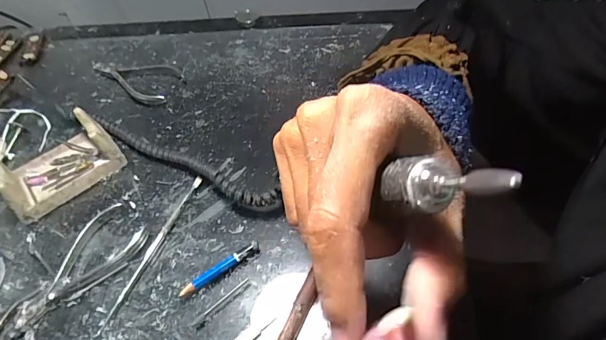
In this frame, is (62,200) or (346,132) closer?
(346,132)

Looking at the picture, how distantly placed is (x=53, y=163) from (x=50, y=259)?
0.102 meters

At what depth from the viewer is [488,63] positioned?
0.308 meters

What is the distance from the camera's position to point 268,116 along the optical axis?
1.319ft

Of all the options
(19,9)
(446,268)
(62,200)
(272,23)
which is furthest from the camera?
(19,9)

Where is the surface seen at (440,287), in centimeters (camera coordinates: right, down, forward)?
(4.2, 3.6, 12.0)

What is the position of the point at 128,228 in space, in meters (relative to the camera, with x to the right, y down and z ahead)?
(-0.148, 0.050, 0.335)

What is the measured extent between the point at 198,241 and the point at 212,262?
0.91 inches

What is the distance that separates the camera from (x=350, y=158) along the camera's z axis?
0.124 m

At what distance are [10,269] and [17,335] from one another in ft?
0.210

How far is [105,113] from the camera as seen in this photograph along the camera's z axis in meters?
0.433

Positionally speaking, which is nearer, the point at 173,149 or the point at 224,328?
the point at 224,328

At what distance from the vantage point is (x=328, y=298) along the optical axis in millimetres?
120

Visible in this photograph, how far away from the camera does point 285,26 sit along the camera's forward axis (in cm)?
49.8

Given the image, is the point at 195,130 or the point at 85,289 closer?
the point at 85,289

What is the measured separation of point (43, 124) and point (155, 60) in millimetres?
143

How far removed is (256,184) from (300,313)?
12.3 cm

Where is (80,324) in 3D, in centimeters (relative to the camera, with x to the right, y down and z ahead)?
(-16.2, 11.2, 28.8)

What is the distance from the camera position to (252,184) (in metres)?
0.349

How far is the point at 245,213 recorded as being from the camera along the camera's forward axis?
33.5 cm

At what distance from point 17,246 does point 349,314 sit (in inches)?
13.20

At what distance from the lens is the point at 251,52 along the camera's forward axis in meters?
0.468

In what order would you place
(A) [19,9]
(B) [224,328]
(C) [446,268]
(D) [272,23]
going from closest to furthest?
1. (C) [446,268]
2. (B) [224,328]
3. (D) [272,23]
4. (A) [19,9]
